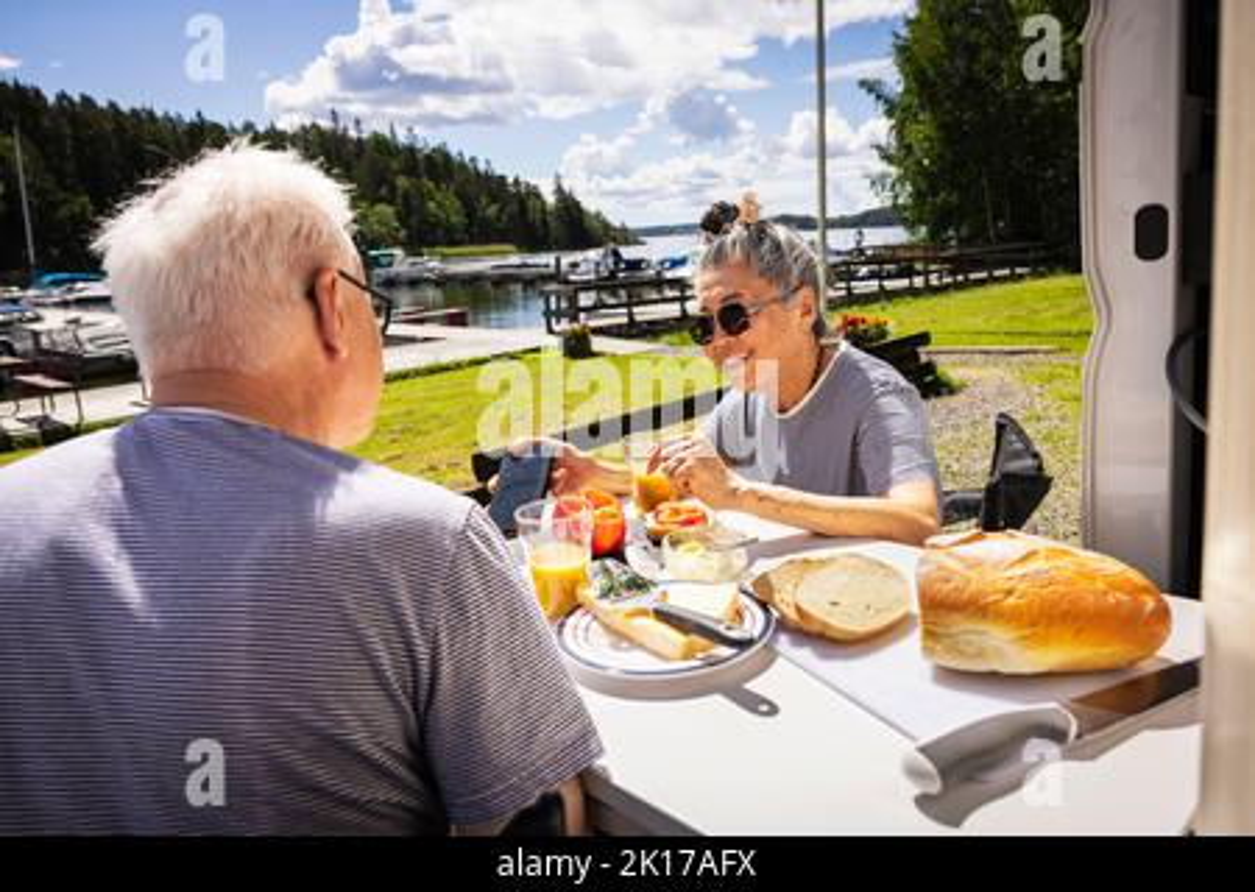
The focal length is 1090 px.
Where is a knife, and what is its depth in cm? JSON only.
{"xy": [1041, 723], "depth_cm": 79.6}
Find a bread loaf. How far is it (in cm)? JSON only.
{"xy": [1033, 606], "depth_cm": 87.9}
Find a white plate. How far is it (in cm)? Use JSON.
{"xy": [648, 667], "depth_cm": 94.2}
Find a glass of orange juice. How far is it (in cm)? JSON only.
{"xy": [556, 550], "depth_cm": 114.4}
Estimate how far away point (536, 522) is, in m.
1.149
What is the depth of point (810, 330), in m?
1.595
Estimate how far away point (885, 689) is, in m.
0.889
